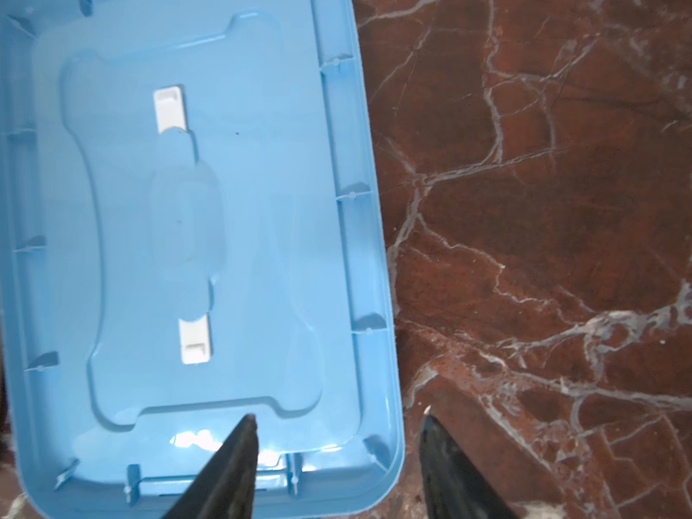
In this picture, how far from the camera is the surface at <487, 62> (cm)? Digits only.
17.9
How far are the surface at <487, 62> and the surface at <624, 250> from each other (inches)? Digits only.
5.1
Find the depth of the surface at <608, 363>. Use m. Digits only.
0.172
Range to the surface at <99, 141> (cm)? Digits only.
19.0
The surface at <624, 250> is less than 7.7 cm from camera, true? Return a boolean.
False
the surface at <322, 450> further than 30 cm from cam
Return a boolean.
False
